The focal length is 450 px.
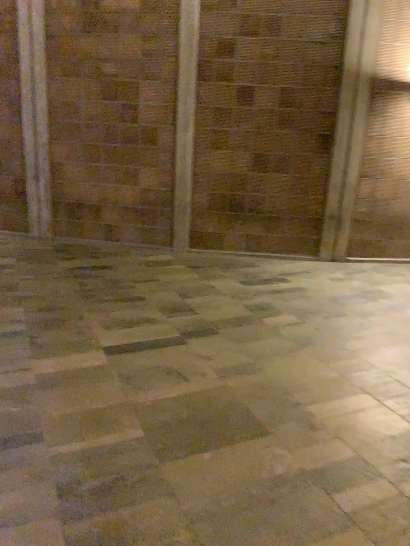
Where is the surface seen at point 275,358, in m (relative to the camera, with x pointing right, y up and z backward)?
(0.49, -0.63, -3.12)

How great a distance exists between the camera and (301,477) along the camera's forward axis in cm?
200

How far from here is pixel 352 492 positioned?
6.31 feet

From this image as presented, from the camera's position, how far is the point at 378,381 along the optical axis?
285 centimetres

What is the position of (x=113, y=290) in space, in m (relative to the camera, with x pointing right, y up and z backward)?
(-0.87, -0.22, -4.33)

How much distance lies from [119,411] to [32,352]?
97 centimetres

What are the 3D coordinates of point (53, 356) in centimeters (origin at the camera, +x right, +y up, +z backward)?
(-100, -59, -301)

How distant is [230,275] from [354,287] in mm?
1297

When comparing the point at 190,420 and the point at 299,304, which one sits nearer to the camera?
the point at 190,420

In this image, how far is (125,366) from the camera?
2.92m

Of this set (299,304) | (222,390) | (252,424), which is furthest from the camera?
(299,304)

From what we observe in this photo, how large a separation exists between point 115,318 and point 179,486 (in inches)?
77.0

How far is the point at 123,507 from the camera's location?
1797mm

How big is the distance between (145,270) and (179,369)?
216 cm

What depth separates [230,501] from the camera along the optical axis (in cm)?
186

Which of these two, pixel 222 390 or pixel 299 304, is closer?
pixel 222 390

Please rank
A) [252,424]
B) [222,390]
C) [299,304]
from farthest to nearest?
[299,304] > [222,390] > [252,424]

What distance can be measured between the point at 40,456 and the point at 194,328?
1.70 m

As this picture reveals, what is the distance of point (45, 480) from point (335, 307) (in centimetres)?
297

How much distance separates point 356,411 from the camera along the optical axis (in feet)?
8.26

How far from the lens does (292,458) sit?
6.96 ft

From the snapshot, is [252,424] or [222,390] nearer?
[252,424]

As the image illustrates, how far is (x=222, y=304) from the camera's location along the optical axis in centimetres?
409
